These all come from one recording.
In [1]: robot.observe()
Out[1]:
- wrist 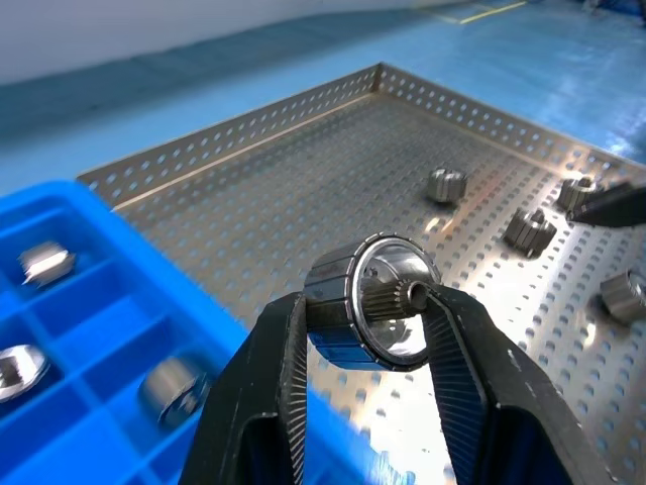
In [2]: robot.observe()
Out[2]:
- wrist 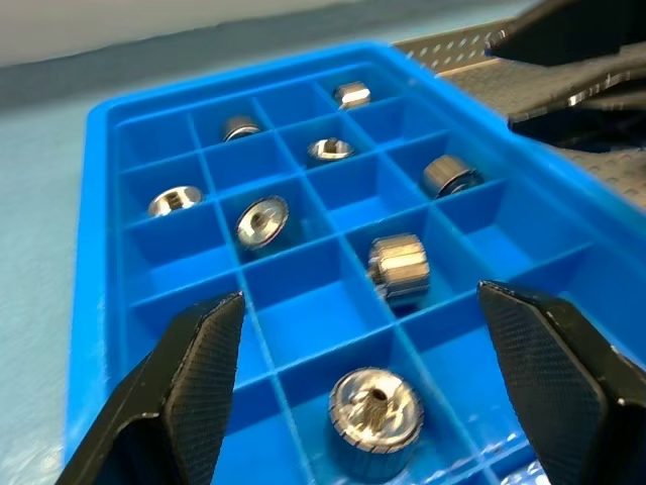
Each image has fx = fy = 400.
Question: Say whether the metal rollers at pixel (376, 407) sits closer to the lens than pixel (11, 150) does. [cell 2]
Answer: yes

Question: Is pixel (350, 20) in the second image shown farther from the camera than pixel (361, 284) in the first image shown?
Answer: yes

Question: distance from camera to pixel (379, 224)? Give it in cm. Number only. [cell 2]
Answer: 20.7

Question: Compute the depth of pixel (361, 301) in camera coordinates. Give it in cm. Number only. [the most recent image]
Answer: 19.6

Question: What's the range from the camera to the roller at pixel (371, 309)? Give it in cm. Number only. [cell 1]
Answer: 9.7

